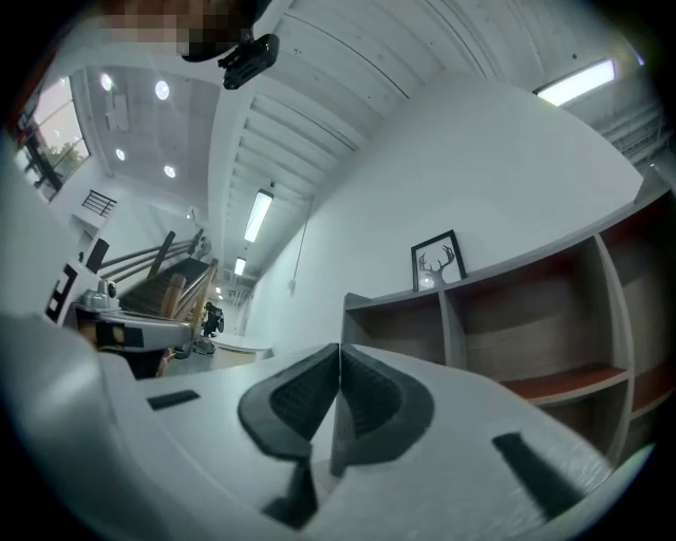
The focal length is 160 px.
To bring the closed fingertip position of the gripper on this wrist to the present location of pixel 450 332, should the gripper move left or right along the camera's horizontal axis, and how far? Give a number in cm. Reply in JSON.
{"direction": "right", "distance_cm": 21.2}

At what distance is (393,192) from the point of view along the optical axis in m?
0.722

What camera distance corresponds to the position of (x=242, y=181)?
5.903 ft

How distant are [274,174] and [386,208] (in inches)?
66.43

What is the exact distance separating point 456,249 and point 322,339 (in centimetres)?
72.6

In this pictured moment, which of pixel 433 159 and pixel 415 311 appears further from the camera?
pixel 433 159

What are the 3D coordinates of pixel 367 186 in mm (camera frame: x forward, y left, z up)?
(955, -178, 519)

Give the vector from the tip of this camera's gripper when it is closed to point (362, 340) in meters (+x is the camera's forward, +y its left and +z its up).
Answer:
(0.403, -0.087, -0.198)

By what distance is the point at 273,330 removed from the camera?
158.0cm

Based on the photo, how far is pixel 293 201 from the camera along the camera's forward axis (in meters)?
2.125

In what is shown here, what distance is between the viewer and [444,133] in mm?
535

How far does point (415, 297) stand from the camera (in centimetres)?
33.4

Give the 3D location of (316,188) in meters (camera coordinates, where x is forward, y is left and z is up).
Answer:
(1.927, 0.297, 1.013)

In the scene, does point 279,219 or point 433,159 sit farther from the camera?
point 279,219

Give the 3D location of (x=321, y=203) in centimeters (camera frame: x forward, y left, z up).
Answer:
(160.7, 18.7, 67.1)

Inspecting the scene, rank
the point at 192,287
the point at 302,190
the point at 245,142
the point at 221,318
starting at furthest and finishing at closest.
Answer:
the point at 221,318
the point at 192,287
the point at 302,190
the point at 245,142

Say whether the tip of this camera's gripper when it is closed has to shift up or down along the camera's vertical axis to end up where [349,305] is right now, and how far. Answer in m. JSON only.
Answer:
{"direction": "down", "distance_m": 0.077}

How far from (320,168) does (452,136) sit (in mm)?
1486

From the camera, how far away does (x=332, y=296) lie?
859mm

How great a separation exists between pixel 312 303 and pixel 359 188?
2.782 ft

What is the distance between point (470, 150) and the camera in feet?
1.359

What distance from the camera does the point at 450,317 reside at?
266mm

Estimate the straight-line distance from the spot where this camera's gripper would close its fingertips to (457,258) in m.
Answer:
0.428

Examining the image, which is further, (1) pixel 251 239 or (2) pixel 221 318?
(2) pixel 221 318

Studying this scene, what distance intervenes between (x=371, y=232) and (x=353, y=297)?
0.365m

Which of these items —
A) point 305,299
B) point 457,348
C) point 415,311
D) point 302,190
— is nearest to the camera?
point 457,348

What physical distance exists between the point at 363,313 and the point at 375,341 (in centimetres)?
10.8
